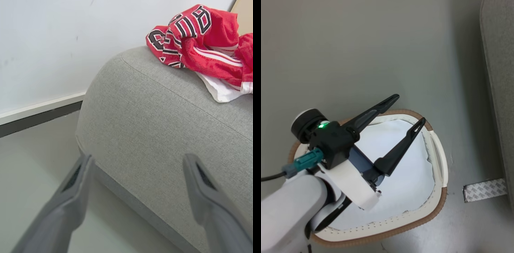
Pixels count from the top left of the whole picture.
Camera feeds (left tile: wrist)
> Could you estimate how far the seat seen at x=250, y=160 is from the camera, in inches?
~12.4 inches
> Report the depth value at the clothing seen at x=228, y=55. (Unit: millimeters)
~397 millimeters
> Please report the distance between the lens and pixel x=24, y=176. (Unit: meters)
~0.525 meters
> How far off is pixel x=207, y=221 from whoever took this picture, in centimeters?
~7.4 centimeters
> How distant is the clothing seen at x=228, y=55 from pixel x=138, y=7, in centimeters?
~46.0 centimeters
